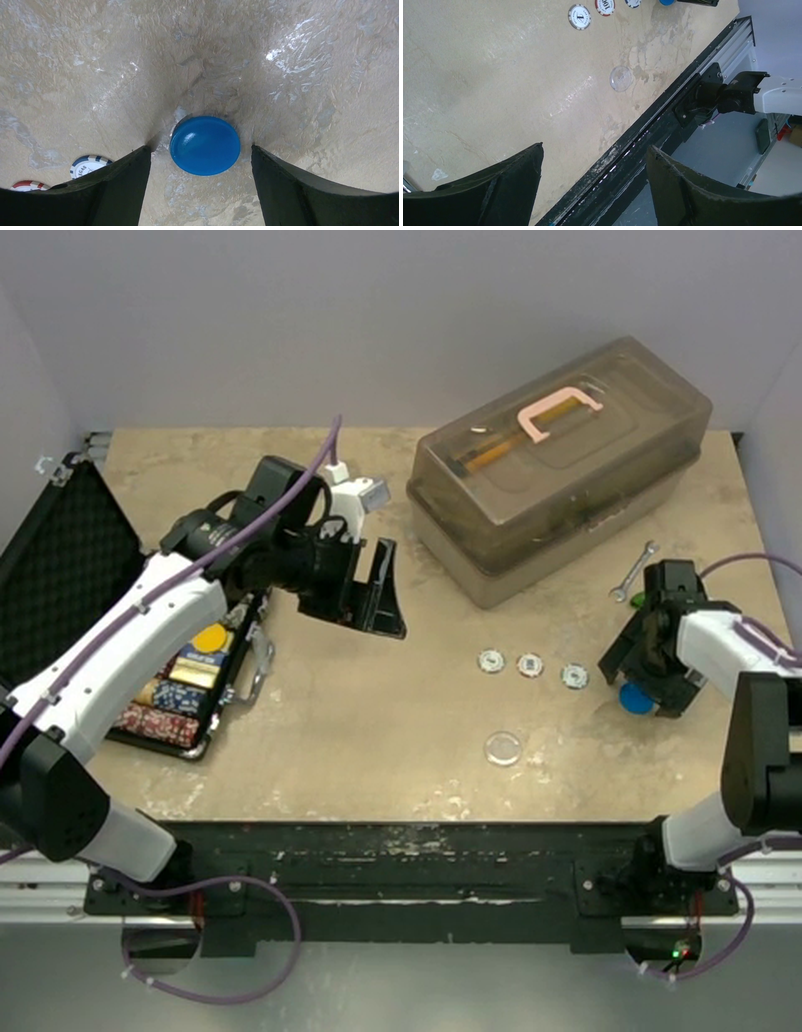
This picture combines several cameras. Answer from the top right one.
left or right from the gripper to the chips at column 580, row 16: left
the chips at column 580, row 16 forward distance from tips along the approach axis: 10.4 inches
